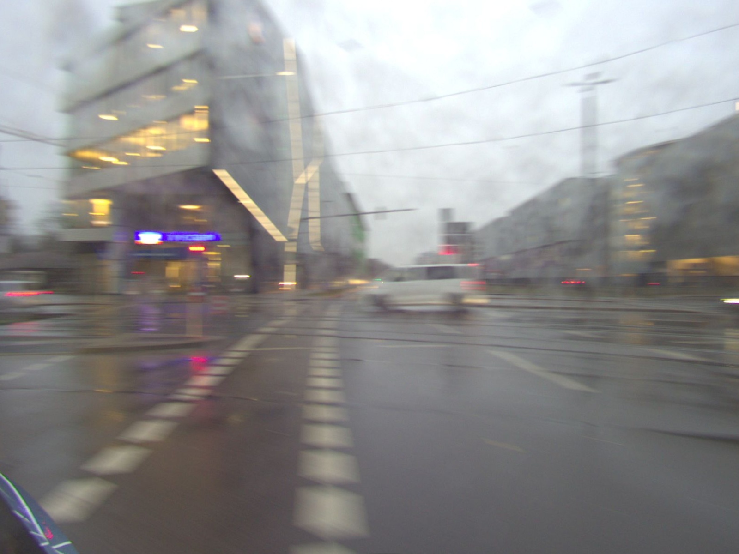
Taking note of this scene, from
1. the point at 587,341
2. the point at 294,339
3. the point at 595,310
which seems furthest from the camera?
the point at 595,310

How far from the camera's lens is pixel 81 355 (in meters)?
9.26

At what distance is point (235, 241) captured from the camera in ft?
133

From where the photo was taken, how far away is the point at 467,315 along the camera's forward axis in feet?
59.3

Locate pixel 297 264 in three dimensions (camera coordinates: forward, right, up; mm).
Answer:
(30419, -4685, 808)

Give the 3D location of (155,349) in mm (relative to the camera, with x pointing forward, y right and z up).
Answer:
(9450, -4279, -1413)

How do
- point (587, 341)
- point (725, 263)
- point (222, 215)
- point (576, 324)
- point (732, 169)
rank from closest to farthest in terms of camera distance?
point (587, 341), point (576, 324), point (222, 215), point (732, 169), point (725, 263)

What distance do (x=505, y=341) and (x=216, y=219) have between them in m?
35.3

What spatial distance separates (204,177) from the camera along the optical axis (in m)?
32.3

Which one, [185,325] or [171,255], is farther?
[171,255]

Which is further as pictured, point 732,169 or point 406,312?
point 732,169

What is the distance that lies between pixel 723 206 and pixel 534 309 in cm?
6294

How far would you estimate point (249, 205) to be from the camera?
34.9 metres

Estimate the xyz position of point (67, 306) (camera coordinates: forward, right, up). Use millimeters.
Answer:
(25498, -16211, -1544)

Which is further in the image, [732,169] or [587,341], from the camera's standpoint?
[732,169]

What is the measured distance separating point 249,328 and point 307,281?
4543 centimetres

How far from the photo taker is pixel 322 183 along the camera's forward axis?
7382 centimetres

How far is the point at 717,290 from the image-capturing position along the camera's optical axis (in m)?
36.3

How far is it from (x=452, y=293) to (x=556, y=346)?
9.34 meters

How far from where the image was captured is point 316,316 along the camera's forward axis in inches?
714

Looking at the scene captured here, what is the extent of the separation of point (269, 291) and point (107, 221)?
60.1 feet

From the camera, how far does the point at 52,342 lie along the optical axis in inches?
427

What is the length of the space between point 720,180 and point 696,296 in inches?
1800
